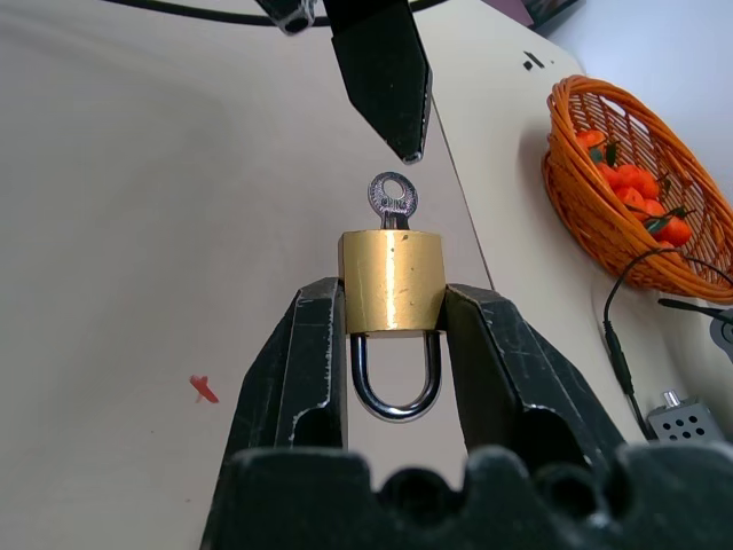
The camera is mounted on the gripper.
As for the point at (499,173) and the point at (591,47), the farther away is the point at (591,47).
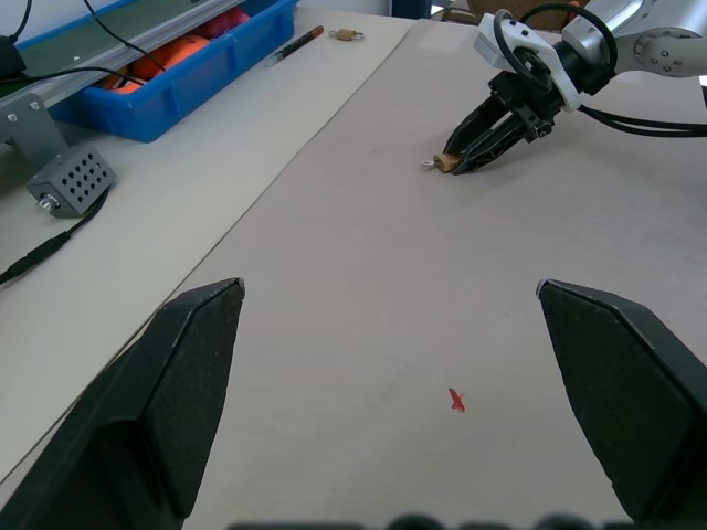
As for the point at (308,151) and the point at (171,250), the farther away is the point at (308,151).
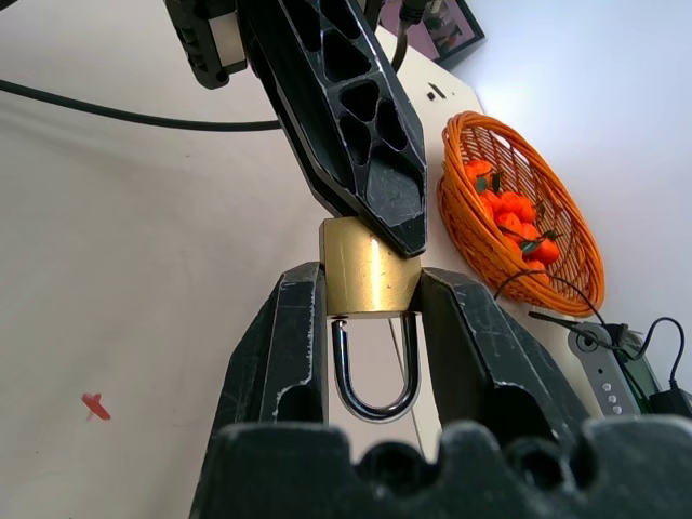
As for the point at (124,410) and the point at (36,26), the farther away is the point at (36,26).
